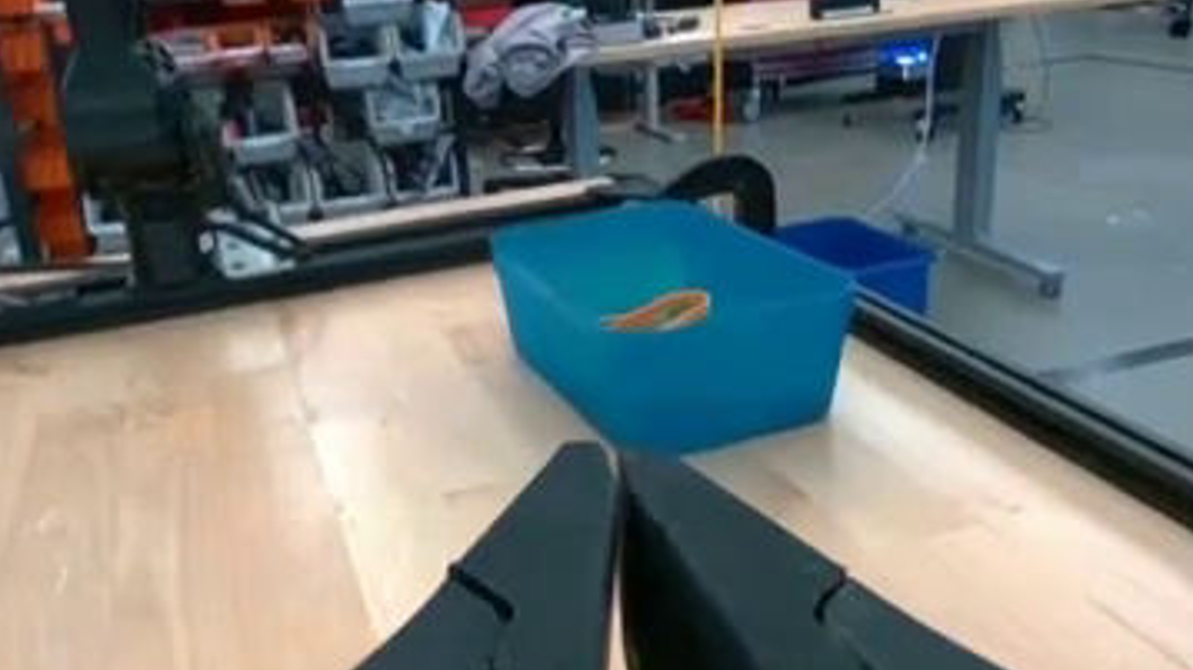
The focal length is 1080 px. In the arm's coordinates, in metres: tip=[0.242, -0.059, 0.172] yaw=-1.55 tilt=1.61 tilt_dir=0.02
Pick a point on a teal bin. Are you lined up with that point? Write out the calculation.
Teal bin: pixel (698, 388)
Where the gripper would land, going straight down: below the picture
Error right in the picture ≈ 0.063 m
Error up in the picture ≈ 0.345 m
Picture right, in the arm's axes = (cos(yaw), sin(yaw)) = (cos(-1.55), sin(-1.55)) = (0.021, -1.000)
Picture up, in the arm's axes = (-sin(yaw), cos(yaw)) = (1.000, 0.021)
Move = error right · picture right + error up · picture up = 0.063 · (0.021, -1.000) + 0.345 · (1.000, 0.021) = (0.346, -0.056) m
Target = tip + move = (0.242, -0.059) + (0.346, -0.056) = (0.588, -0.115) m
Length of the move = √(0.346² + (-0.056)²) = 0.351 m
Lined up (within 0.02 m)? 0.351 ≥ 0.02, so no
